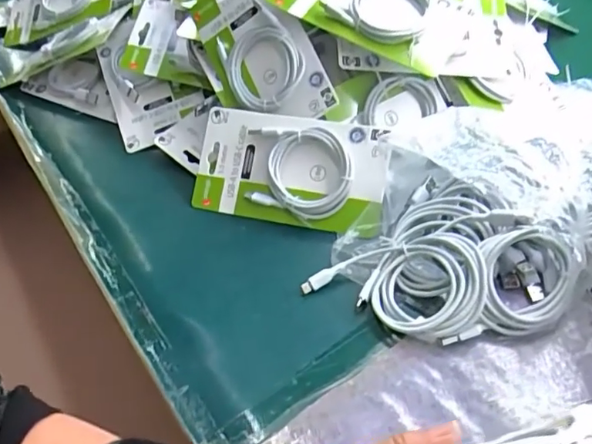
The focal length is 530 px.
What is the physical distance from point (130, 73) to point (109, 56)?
48 mm

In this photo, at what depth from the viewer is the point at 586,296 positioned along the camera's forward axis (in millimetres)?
418

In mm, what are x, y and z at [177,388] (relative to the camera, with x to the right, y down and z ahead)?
(-85, 120, 384)

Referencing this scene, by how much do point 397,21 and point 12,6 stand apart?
0.633 meters

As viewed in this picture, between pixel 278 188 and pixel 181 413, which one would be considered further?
pixel 278 188

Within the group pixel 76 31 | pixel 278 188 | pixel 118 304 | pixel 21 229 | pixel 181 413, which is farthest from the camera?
pixel 21 229

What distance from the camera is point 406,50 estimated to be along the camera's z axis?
0.483m

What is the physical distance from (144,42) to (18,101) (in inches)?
7.72

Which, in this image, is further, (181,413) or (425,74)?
(425,74)

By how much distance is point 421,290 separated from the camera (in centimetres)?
42.5

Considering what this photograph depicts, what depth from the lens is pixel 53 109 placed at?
66.3cm

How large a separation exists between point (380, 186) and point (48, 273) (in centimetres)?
150.1

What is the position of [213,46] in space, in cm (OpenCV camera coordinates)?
(-8.4, -17.8, 54.1)

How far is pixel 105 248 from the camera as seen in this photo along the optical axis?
48.7cm

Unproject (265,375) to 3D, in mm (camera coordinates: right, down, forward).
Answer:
(-22, 114, 394)

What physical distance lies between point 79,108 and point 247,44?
10.11 inches

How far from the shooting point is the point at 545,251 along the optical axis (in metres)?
0.429

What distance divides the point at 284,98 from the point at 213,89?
0.355 ft

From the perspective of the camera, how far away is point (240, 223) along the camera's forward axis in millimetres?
504

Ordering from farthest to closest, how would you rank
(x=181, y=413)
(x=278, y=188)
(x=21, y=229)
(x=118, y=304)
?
(x=21, y=229) > (x=278, y=188) > (x=118, y=304) > (x=181, y=413)

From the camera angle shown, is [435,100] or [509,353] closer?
[509,353]

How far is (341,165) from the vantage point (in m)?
0.476

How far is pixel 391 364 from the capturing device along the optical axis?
1.271 ft
